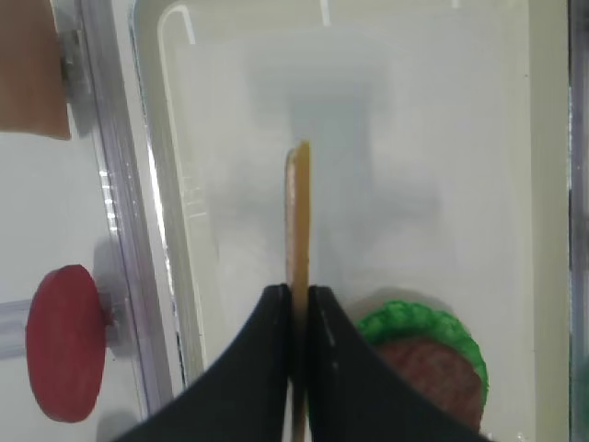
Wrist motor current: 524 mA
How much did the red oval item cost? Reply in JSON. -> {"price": null, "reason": "The photo can't show what it cost."}
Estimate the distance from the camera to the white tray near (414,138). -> 29.0 centimetres
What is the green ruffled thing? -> It looks like a piece of lettuce, possibly a toy one.
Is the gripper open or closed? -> Closed, on a thin item
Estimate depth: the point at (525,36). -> 28.6 centimetres
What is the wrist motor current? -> The wrist motor current is 524 mA.
